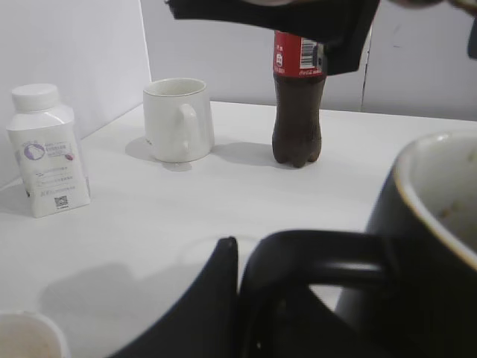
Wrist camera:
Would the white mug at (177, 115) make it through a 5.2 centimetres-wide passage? no
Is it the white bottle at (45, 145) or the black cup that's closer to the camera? the black cup
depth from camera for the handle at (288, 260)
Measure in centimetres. 8 centimetres
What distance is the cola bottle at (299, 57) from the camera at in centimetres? 40 centimetres
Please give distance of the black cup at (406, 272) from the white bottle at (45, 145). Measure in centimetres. 35 centimetres
